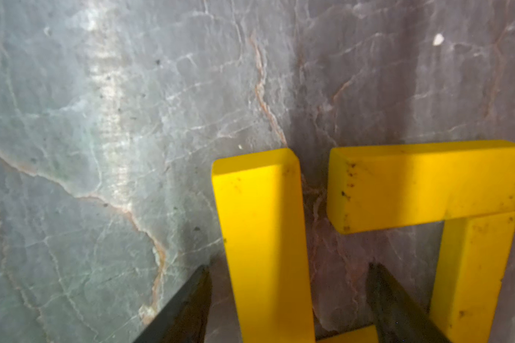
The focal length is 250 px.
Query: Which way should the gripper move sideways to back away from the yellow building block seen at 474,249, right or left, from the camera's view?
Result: Left.
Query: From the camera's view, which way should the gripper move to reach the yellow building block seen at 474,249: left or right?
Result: Right.
